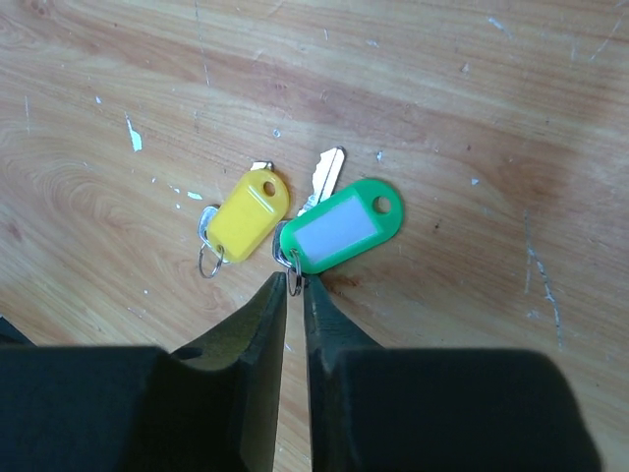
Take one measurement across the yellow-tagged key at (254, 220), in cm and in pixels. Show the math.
Actual size ~ 2.2 cm
Edge pixels: (228, 197), (269, 233)
Apparent size = sqrt((269 - 228)**2 + (233 - 197)**2) = 55 px
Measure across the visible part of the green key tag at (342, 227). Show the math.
Actual size ~ 2.1 cm
Edge pixels: (327, 199), (357, 254)
Apparent size = sqrt((357 - 327)**2 + (254 - 199)**2) = 63 px
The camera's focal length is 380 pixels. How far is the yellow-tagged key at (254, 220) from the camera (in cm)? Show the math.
Depth = focal length * actual size / apparent size = 380 * 2.2 / 55 = 15.2 cm
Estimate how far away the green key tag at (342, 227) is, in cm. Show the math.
Depth = focal length * actual size / apparent size = 380 * 2.1 / 63 = 12.7 cm
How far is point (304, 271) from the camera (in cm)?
14.3
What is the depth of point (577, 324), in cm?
10.9
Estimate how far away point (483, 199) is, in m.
0.11
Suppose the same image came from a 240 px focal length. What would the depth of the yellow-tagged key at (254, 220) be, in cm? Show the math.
Depth = focal length * actual size / apparent size = 240 * 2.2 / 55 = 9.6 cm
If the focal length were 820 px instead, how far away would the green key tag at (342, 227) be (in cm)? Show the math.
Depth = focal length * actual size / apparent size = 820 * 2.1 / 63 = 27.3 cm
